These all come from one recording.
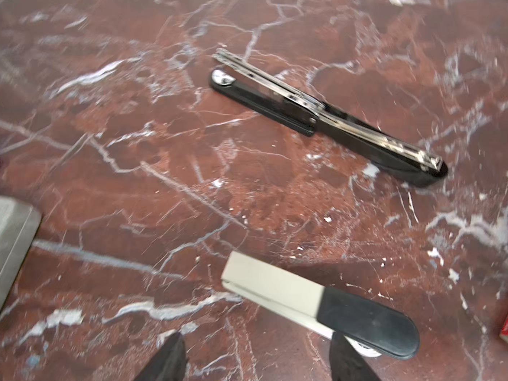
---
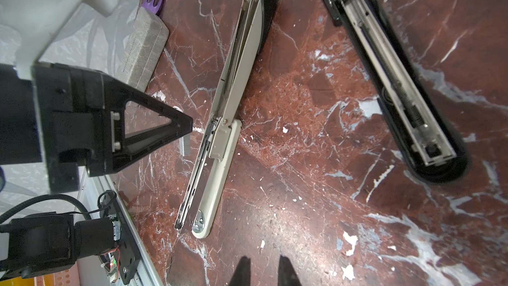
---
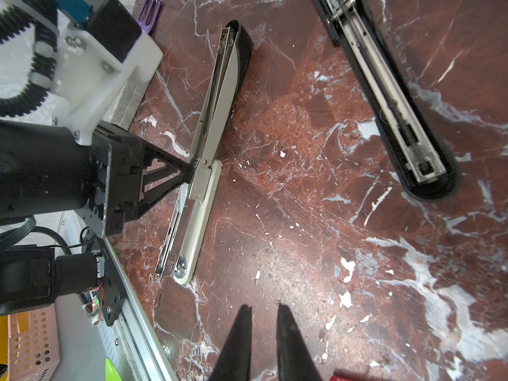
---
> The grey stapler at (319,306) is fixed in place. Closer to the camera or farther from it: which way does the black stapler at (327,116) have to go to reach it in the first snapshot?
closer
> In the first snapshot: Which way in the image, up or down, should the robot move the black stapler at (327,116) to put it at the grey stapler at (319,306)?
down
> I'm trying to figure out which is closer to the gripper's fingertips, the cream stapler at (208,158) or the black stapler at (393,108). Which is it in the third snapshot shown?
black stapler
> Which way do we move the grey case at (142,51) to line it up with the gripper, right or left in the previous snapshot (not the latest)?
right
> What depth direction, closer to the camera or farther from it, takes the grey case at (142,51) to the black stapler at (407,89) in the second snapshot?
closer
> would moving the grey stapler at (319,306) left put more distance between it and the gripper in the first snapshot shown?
No
